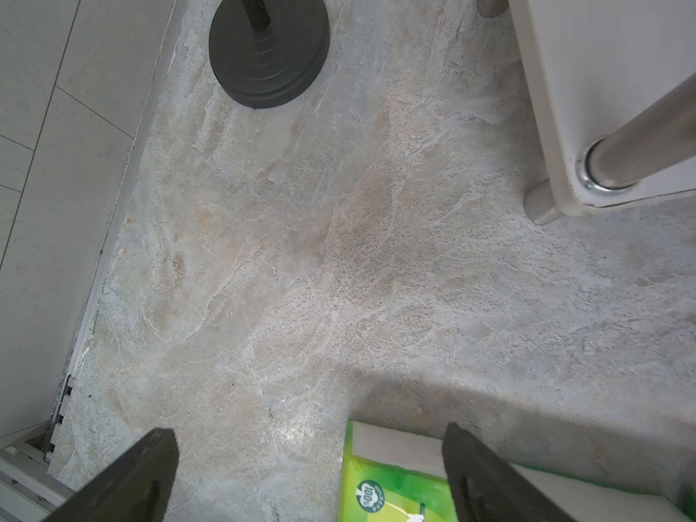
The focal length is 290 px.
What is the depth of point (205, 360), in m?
0.26
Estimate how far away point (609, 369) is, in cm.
19.9
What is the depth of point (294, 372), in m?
0.24
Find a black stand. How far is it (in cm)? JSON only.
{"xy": [269, 44], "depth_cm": 24.9}
